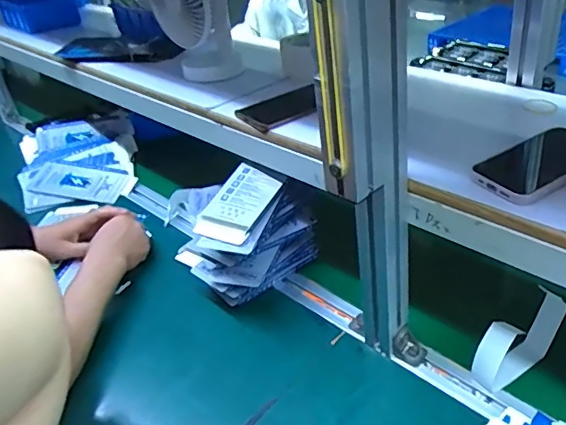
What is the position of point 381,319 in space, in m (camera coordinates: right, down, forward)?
(0.118, 0.125, 0.578)

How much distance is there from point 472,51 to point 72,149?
0.869m

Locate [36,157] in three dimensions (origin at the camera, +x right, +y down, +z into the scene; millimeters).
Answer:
(-493, -117, 1091)

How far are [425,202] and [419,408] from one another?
0.226 m

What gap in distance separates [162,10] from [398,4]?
51.8 cm

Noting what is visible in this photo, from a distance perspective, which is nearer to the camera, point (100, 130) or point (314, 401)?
point (314, 401)

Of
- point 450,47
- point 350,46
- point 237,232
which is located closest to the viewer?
point 350,46

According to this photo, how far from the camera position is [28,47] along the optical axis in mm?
1254

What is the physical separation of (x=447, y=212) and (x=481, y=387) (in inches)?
8.60

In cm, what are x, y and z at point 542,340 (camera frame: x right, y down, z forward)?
(30.7, 15.1, 55.5)

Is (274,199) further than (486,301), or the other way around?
(486,301)

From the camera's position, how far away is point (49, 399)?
26.3 centimetres

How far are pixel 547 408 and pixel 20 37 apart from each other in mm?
1314

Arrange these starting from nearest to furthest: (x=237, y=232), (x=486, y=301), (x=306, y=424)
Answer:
(x=306, y=424) → (x=237, y=232) → (x=486, y=301)

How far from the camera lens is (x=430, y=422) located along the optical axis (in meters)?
0.517

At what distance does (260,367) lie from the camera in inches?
25.11

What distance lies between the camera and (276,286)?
2.395 feet

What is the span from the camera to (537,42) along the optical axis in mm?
614

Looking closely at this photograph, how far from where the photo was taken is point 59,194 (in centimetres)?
102.3

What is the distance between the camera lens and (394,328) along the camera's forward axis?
58.0 centimetres

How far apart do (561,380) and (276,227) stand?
0.405 meters

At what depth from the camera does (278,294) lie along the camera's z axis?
2.350 ft

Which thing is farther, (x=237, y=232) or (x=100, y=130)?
(x=100, y=130)
